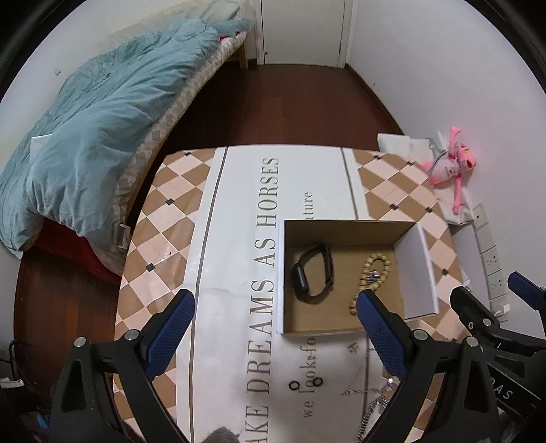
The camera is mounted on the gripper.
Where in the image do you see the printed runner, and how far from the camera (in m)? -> x=238, y=239, 0.29 meters
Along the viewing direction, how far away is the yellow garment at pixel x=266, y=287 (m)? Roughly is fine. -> No yellow garment in view
